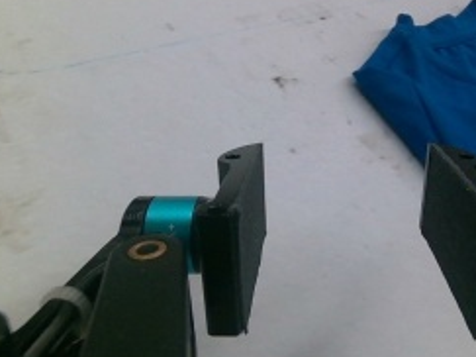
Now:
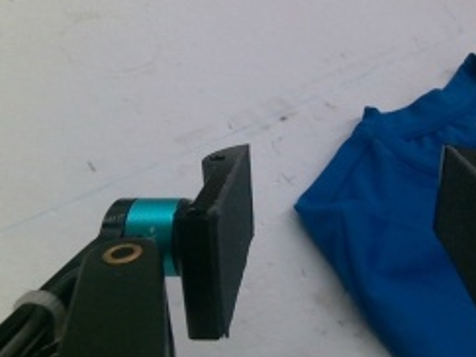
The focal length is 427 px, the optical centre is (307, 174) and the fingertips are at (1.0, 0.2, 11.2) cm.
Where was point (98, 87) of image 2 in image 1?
out of view
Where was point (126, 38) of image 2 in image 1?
out of view
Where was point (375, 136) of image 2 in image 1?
[409, 36]
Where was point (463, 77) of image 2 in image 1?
[473, 10]
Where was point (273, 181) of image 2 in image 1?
[319, 60]
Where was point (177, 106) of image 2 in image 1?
out of view
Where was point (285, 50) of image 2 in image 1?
out of view
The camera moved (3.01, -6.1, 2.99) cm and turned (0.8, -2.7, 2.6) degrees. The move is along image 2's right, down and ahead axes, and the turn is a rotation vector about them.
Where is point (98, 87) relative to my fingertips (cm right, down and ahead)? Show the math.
Match in image 1: out of view, so can't triangulate
Estimated depth ~ 20.5 cm
Right of the camera = (x - centre x) * depth / focal length = (98 - 307) * 20.5 / 427 = -10.0 cm
Down from the camera = (y - centre y) * depth / focal length = (87 - 174) * 20.5 / 427 = -4.2 cm
Offset = (right, down, depth) - fingertips = (-10.0, -4.2, 20.5) - (1.0, 0.2, 11.2) = (-11.0, -4.4, 9.3) cm
Between the fingers? no
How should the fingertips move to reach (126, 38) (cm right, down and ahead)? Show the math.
Match in image 1: out of view, so can't triangulate
Estimated depth ~ 23.4 cm
Right of the camera = (x - centre x) * depth / focal length = (126 - 307) * 23.4 / 427 = -9.9 cm
Down from the camera = (y - centre y) * depth / focal length = (38 - 174) * 23.4 / 427 = -7.5 cm
Offset = (right, down, depth) - fingertips = (-9.9, -7.5, 23.4) - (1.0, 0.2, 11.2) = (-10.9, -7.7, 12.2) cm
Between the fingers? no
